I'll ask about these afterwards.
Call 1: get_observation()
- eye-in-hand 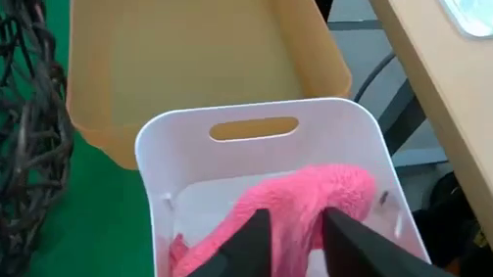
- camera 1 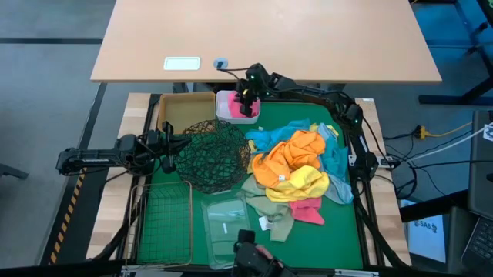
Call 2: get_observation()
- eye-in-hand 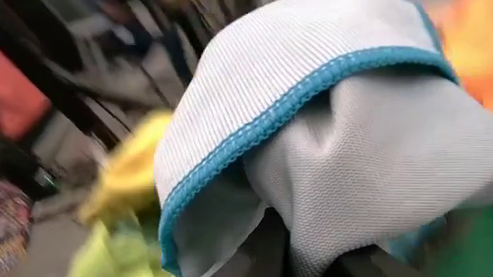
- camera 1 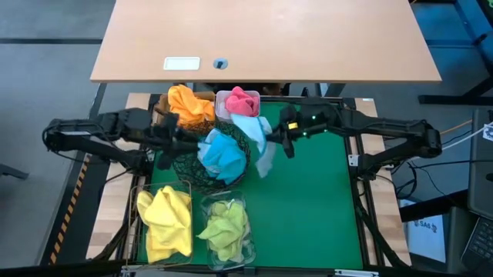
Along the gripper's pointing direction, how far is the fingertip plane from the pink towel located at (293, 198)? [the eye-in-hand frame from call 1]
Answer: 9mm
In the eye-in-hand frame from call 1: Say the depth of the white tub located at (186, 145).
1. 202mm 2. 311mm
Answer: 1.
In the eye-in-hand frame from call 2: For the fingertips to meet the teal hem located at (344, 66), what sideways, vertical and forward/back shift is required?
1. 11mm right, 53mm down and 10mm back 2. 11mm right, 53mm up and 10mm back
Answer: 2.
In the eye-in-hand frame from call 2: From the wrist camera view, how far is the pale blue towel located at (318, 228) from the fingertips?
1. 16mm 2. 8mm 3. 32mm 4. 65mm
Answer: 3.
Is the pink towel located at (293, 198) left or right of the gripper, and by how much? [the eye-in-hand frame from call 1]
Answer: 1mm right
